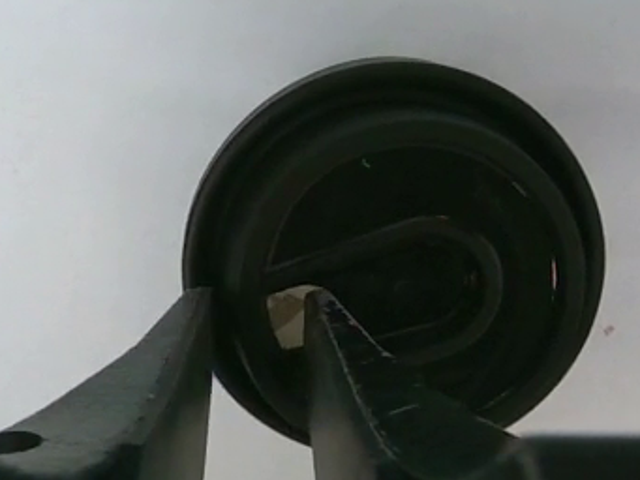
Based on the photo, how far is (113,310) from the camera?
0.250 m

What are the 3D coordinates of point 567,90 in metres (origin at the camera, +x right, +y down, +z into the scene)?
(0.082, -0.050, 0.249)

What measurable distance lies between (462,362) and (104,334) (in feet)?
0.469

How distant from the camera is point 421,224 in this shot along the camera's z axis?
0.470 ft

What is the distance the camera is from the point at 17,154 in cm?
23.1

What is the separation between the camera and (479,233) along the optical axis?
148 mm

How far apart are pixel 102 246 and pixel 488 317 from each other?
0.142 m

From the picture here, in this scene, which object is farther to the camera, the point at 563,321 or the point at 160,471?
the point at 563,321

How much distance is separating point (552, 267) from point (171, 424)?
99mm

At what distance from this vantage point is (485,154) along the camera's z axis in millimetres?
141

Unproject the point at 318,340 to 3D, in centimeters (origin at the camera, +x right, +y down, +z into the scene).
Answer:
(0.0, 1.6, 12.0)

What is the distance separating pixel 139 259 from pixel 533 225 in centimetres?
14.2

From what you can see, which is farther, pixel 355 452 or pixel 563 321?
pixel 563 321

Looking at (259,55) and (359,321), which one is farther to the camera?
(259,55)

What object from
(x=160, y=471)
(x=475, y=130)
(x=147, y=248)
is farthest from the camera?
(x=147, y=248)

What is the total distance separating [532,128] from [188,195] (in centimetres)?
12.6

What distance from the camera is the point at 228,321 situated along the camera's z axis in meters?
0.141

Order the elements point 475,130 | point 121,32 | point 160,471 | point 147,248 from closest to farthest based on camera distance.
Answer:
point 160,471 → point 475,130 → point 121,32 → point 147,248

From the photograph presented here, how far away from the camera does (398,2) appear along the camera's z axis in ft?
0.766

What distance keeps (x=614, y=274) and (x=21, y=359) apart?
212 millimetres

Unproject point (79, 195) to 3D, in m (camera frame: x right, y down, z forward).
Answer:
(-0.080, -0.015, 0.238)

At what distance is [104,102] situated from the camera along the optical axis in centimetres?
23.0

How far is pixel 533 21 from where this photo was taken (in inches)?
9.47
